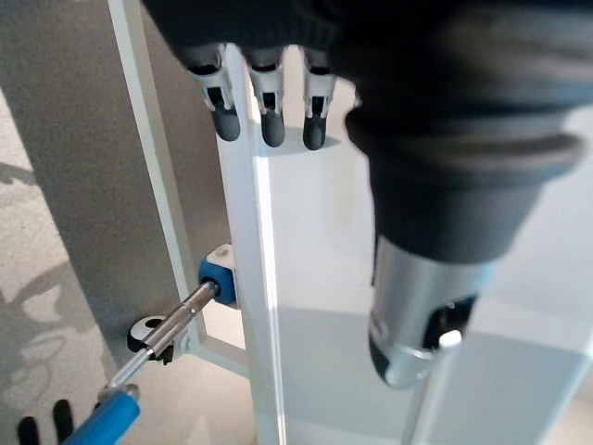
What's nearer the camera in this picture, point 489,316 or point 67,55?
Point 489,316.
Of point 91,19 and point 458,233, which lies nearer to the camera?
Point 458,233.
How far are point 27,355 and point 489,316 from each other? Give it in inches.
25.1 in.
If I'm looking through this camera, how far away is point 27,355? Give it in inches.
18.0 in.
Along the viewing direction, how far away is point 42,16? Give it in inches.
15.0 in.
Next, the distance between point 91,19 and point 447,411. Give it in inches.
26.2 in.
